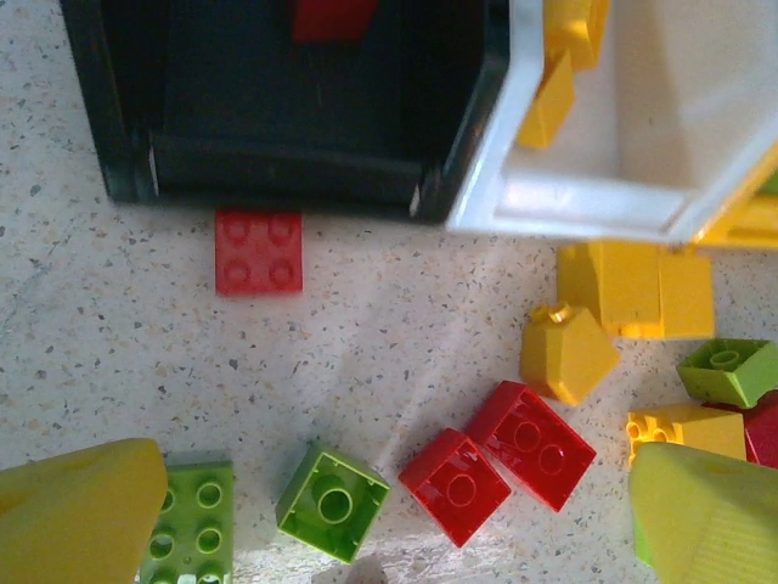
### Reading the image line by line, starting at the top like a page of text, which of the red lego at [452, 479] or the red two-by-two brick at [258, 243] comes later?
the red lego

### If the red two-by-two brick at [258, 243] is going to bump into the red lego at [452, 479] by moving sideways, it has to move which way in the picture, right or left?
right

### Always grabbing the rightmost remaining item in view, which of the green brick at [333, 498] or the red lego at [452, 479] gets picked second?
the green brick

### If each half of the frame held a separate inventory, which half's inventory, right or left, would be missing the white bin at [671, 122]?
left

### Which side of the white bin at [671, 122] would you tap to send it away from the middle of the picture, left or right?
left

